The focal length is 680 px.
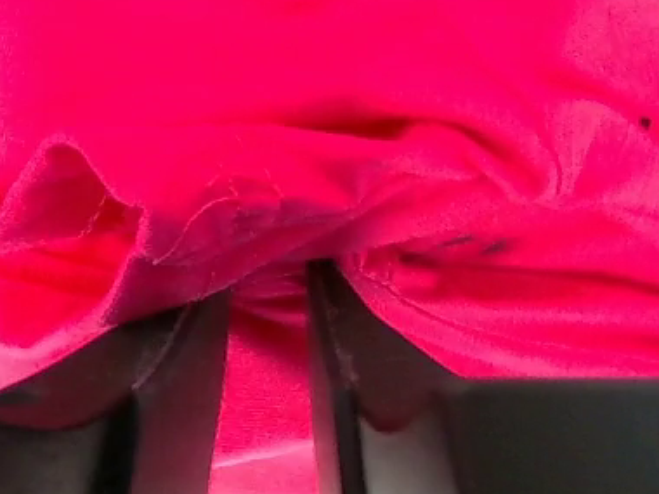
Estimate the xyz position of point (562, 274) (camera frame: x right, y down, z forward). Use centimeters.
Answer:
(4.6, 0.5, 13.7)

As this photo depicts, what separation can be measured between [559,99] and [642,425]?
3.55 inches

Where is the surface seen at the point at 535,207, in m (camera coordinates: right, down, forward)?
(0.036, -0.007, 0.122)

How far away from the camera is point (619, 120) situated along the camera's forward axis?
0.12 m

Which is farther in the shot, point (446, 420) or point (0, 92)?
point (0, 92)

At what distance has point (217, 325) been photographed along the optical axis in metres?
0.12

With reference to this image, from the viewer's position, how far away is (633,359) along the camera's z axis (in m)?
0.14

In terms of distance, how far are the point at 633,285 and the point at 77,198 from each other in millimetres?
109

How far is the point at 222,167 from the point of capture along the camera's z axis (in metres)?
0.11

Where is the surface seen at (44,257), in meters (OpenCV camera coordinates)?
(-0.056, 0.002, 0.129)

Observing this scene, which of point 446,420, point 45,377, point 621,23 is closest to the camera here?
point 446,420

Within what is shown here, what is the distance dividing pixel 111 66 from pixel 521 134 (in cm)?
7.1

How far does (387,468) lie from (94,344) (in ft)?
0.17

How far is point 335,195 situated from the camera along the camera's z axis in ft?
0.38

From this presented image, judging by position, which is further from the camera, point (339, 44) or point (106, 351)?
point (339, 44)

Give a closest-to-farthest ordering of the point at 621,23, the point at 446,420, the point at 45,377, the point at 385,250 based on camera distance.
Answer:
the point at 446,420 → the point at 45,377 → the point at 621,23 → the point at 385,250

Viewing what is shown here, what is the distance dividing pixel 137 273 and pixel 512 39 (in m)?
0.07

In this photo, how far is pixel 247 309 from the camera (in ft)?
0.46

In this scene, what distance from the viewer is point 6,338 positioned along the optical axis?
13.2 cm

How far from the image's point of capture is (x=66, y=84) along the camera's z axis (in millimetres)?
113

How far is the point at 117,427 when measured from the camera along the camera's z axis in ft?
0.24

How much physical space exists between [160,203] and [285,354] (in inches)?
2.12

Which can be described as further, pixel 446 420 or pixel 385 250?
pixel 385 250
